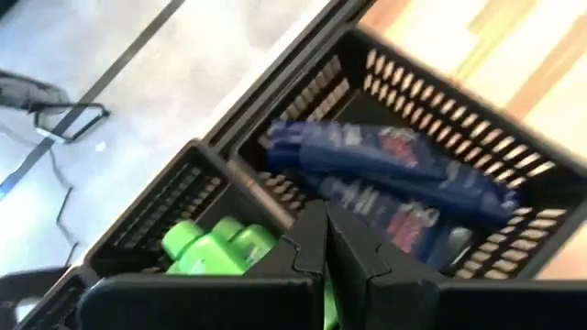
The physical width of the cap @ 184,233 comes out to 2.3 centimeters.
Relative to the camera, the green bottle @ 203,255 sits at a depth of 17.2 centimeters.
